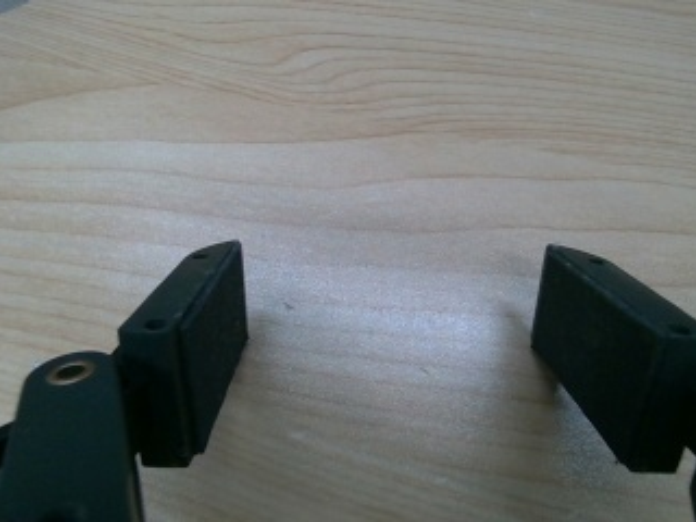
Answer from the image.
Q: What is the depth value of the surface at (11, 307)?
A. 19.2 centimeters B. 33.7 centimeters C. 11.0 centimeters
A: C. 11.0 centimeters
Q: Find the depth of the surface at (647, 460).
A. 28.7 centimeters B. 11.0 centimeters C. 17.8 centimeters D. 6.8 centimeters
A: D. 6.8 centimeters
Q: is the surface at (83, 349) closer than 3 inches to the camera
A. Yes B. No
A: B. No
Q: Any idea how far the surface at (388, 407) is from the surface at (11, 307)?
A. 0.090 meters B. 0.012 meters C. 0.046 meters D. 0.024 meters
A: A. 0.090 meters
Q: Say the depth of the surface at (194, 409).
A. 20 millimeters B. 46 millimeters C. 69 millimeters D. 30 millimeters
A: C. 69 millimeters
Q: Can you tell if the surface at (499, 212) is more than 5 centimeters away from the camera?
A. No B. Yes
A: B. Yes
